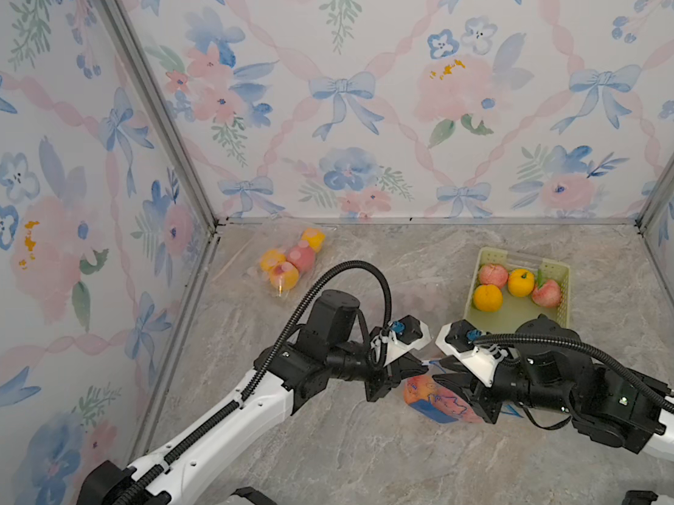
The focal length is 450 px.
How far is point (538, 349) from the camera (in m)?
0.50
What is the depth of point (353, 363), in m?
0.66
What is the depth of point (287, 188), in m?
1.18
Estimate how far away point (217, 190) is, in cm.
118.1
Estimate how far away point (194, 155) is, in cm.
109.4
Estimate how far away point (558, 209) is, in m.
1.25
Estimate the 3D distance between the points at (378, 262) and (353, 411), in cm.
38.5
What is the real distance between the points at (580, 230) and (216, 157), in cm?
94.7
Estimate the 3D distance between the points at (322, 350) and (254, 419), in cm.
13.6
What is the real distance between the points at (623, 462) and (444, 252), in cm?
59.6
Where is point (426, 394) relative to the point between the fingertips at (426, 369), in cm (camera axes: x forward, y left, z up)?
4.5, -0.2, -5.2
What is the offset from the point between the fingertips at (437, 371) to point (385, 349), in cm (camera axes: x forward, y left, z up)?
-4.0, 7.7, 4.0
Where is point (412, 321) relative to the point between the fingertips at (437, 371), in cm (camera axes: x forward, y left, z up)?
-3.7, 3.9, 7.9
